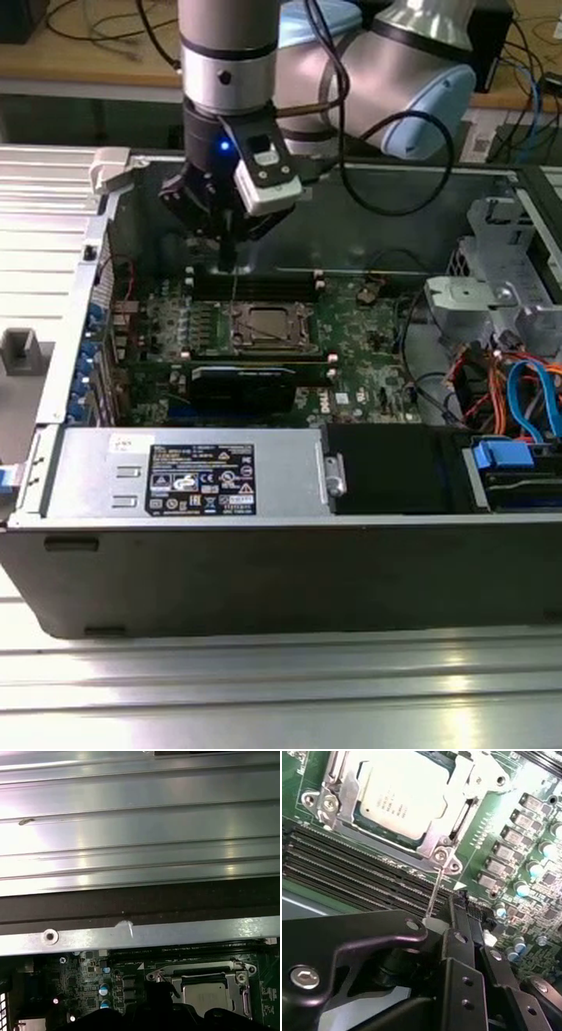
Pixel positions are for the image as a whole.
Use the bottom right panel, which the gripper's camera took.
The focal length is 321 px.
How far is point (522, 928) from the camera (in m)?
0.226
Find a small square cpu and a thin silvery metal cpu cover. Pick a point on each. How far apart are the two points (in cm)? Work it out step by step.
Small square cpu: pixel (400, 791), depth ~ 17.4 cm
Thin silvery metal cpu cover: pixel (344, 778), depth ~ 17.2 cm
Offset across the image ~ 3.1 cm
Depth offset = 17.4 - 17.2 = 0.2 cm
Straight-line distance = sqrt(offset across the image**2 + depth offset**2) = sqrt(3.1**2 + 0.2**2) = 3.1 cm
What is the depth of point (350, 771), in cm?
17.0
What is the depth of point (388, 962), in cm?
10.5
